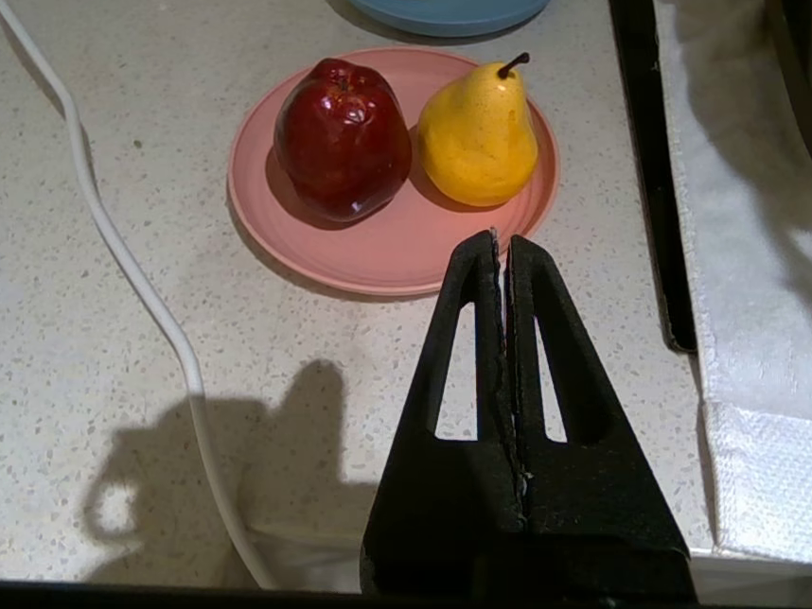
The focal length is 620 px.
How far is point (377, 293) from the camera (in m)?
0.309
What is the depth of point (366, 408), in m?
0.291
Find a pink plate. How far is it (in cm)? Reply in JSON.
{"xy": [379, 257], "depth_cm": 33.3}
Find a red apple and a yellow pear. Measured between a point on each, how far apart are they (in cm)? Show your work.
Red apple: at (342, 144), depth ≈ 29.0 cm
Yellow pear: at (476, 127), depth ≈ 31.3 cm
Offset in the image plane ≈ 6.7 cm
Depth offset = 31.3 − 29.0 = 2.3 cm
Total distance = √(offset in the image plane² + depth offset²) = √(6.7² + 2.3²) = 7.1 cm
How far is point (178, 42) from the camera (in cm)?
42.6
